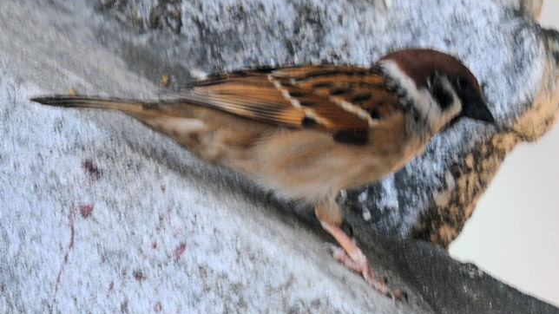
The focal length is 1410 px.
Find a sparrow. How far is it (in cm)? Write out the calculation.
Location: (314, 127)
Endpoints: (40, 101), (491, 120)
Span in pixels = sqrt((491 - 40)^2 + (120 - 101)^2) = 451 px
True span: about 13.3 cm
Depth = focal length * true span / span in pixels = 1410 * 13.3 / 451 = 41.6 cm
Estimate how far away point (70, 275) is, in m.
0.382
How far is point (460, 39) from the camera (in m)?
0.454
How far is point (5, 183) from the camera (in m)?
0.387
